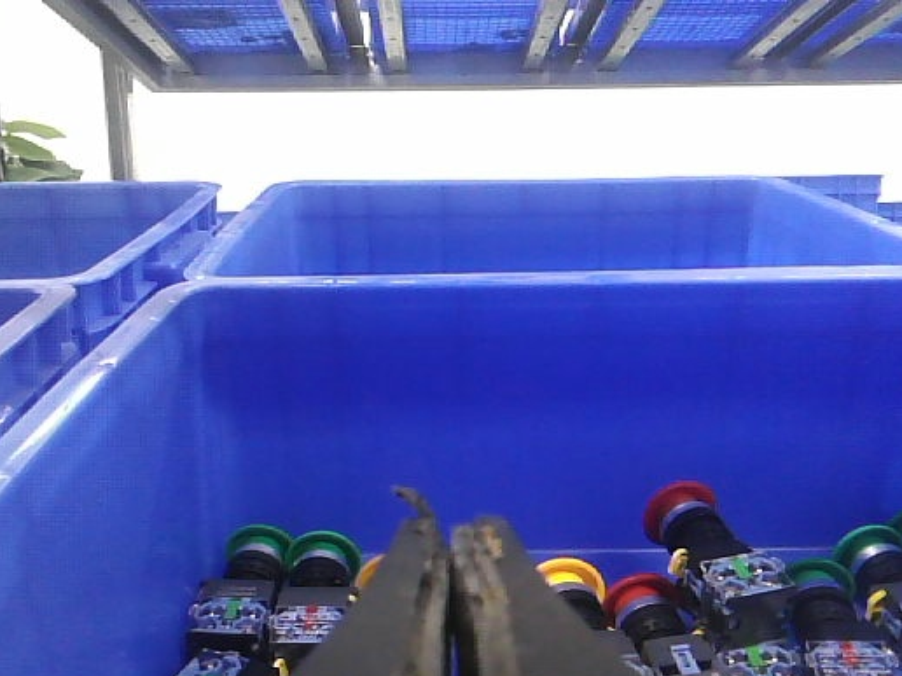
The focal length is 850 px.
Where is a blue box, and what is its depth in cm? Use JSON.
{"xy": [715, 226], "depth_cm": 73.4}
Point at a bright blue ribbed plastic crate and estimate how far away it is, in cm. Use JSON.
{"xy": [836, 400], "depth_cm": 45.0}
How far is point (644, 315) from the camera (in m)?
0.429
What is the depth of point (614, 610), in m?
0.400
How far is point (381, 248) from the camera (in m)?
0.730
